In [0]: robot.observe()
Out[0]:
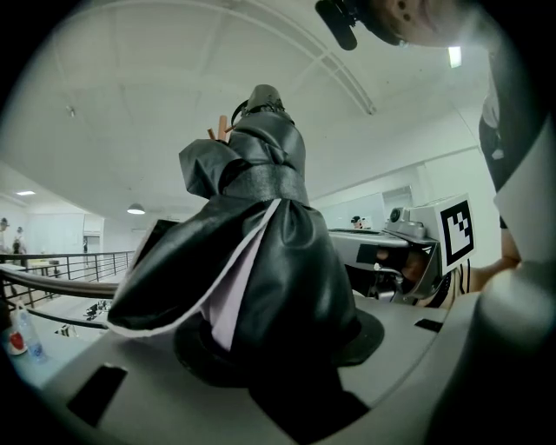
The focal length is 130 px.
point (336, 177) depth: 2.65 m
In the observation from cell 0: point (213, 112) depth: 1.85 m
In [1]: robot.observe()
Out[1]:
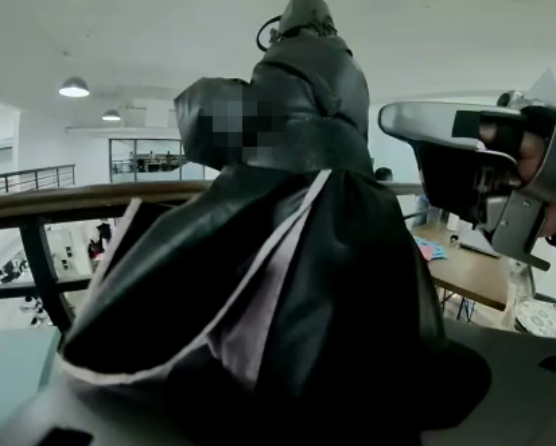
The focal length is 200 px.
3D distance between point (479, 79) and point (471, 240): 2.12 m
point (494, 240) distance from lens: 0.10 m
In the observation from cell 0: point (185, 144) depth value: 2.42 m
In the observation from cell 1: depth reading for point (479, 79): 1.24 m
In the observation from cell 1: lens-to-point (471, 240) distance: 0.81 m
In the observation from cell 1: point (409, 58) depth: 1.86 m
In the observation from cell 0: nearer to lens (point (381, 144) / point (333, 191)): Point (381, 144)
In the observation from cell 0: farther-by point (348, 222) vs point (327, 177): 1.18 m
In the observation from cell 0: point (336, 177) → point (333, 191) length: 0.32 m
